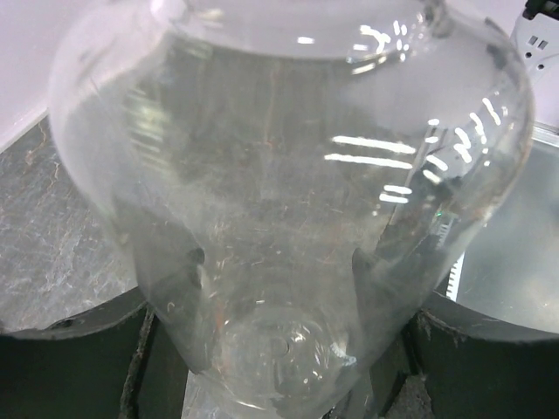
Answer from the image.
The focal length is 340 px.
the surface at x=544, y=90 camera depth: 66.6 cm
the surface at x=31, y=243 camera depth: 54.2 cm
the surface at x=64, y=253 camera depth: 53.8 cm
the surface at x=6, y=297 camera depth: 49.8 cm
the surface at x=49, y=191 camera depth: 59.5 cm
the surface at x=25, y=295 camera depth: 50.1 cm
